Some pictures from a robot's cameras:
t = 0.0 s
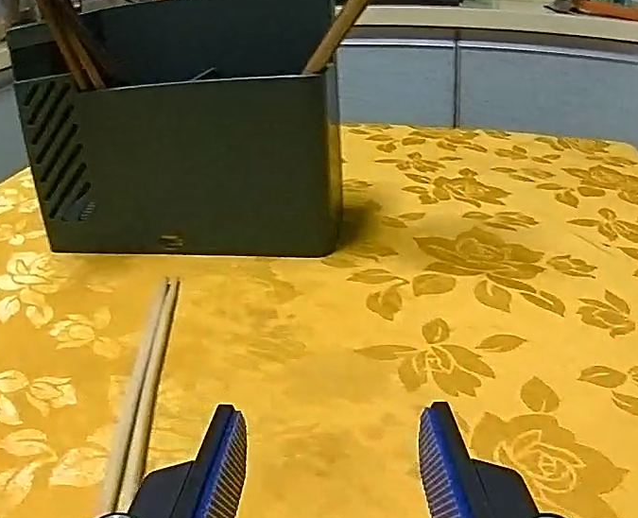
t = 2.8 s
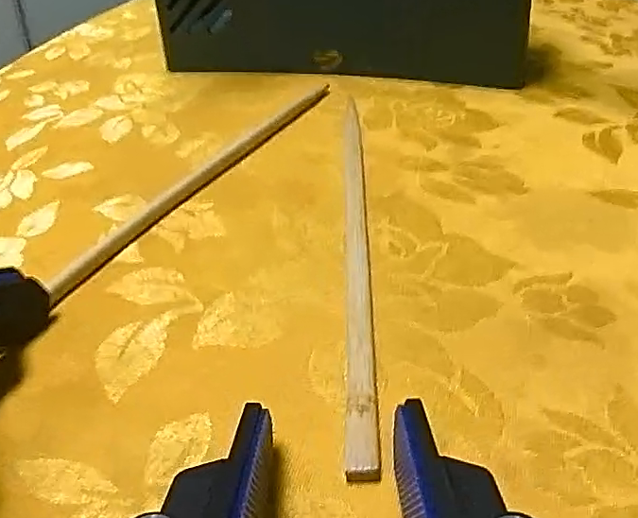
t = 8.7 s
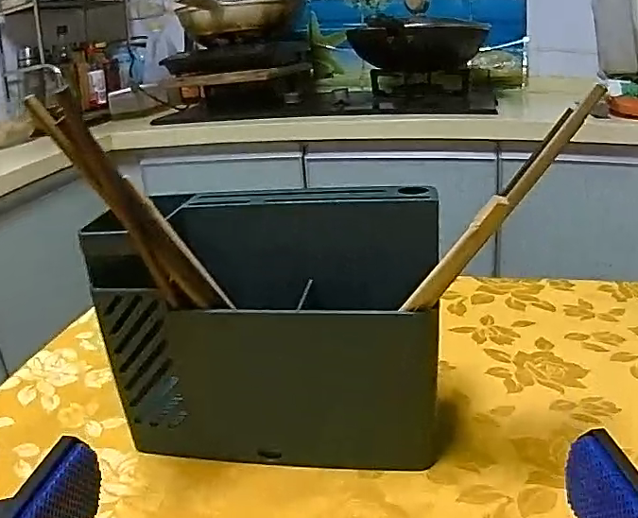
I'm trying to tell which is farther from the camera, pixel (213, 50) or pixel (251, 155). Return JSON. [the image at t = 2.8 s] {"answer": "pixel (213, 50)"}
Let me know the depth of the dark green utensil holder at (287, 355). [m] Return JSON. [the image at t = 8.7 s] {"answer_m": 0.330}
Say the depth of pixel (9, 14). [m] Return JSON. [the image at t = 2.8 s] {"answer_m": 0.760}
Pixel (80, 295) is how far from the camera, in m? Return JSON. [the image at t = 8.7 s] {"answer_m": 1.145}
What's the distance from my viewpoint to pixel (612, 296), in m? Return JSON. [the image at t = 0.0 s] {"answer_m": 0.305}
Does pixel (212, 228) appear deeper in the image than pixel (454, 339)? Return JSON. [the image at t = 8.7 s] {"answer": false}
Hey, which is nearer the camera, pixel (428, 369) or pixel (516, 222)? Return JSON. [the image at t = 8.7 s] {"answer": "pixel (428, 369)"}
